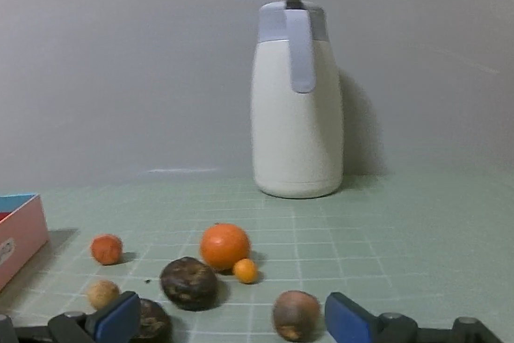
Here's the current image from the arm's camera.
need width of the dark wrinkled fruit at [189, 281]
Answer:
About 4.2 centimeters across.
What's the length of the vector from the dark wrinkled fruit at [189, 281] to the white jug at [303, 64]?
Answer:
I get 27.2 centimeters.
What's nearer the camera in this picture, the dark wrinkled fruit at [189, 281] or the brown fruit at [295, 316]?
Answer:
Pretty sure it's the brown fruit.
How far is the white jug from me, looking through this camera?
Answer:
36.3 centimeters or so.
